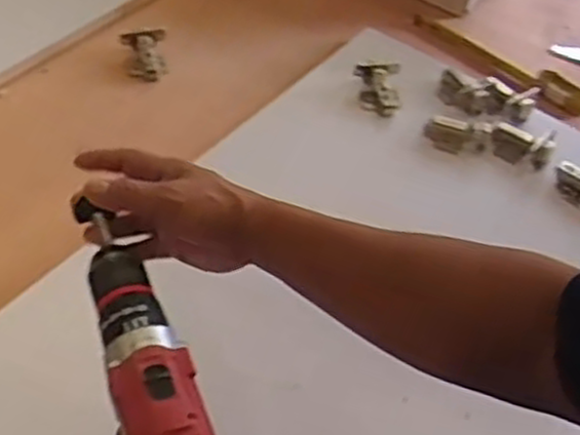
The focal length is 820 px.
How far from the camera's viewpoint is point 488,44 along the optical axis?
1.178 metres

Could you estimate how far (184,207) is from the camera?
573mm

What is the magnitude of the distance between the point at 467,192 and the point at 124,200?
55.9 centimetres

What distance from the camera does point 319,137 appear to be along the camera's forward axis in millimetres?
1009

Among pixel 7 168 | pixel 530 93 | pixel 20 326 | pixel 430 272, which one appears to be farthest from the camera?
pixel 530 93

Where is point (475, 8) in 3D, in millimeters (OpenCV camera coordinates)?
(272, -306, 1216)

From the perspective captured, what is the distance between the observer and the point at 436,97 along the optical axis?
104.9 centimetres

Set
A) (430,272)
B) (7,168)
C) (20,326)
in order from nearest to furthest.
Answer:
(430,272)
(20,326)
(7,168)

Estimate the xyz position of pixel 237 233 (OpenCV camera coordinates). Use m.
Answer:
(-0.037, 0.011, 0.577)

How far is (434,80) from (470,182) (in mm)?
146

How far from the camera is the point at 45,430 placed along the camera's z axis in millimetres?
707

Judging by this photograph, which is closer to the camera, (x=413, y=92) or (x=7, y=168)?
(x=7, y=168)

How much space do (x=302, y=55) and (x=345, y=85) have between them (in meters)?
0.122

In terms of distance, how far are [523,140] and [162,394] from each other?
64.2 cm

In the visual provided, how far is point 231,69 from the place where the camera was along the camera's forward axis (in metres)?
1.102

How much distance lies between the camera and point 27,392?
721mm

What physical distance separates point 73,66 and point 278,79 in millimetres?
271

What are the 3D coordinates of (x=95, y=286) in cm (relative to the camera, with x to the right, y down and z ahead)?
(-13.4, 4.8, 56.6)

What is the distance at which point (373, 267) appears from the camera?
0.556m

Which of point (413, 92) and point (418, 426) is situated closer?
point (418, 426)

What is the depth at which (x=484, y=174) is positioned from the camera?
101.1 cm

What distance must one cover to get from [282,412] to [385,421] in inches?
3.80
